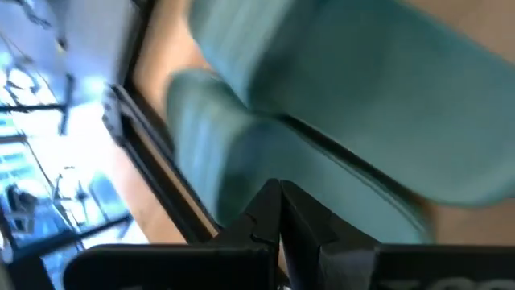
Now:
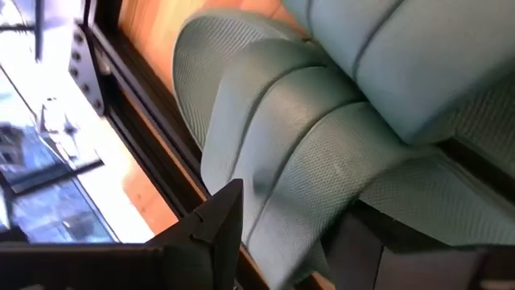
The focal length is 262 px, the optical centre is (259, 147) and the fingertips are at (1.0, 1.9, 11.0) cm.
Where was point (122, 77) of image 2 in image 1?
[135, 116]
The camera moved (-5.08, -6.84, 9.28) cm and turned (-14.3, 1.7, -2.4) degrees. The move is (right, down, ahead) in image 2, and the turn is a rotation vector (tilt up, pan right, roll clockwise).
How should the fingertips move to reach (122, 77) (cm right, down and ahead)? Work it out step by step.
Match in image 1: (135, 116)
Lens distortion: small
Corrected for the turn = (135, 116) rotated by (14.3, -1.7, 2.4) degrees = (120, 39)
Shift in y = 39 − 77 = -38 px
Pixels from centre = 39 − 147 = -108 px
Depth = (focal length × move down − pixels from centre × move ahead) / shift = (262 × (-6.84) − (-108) × 9.28) / (-38) = (-1792.08 − (-1002.24)) / (-38) = -789.84 / (-38) = 20.8 cm
Right of the camera = (x − centre x) × depth / focal length = (122 − 259) × 20.8 / 262 = -10.9 cm
Down from the camera = (y − centre y) × depth / focal length = (77 − 147) × 20.8 / 262 = -5.6 cm
From the fingertips = (right, down, depth) − fingertips = (-10.9, -5.6, 20.8) − (1.0, 1.9, 11.0) = (-11.9, -7.5, 9.8) cm
Between the fingers? no
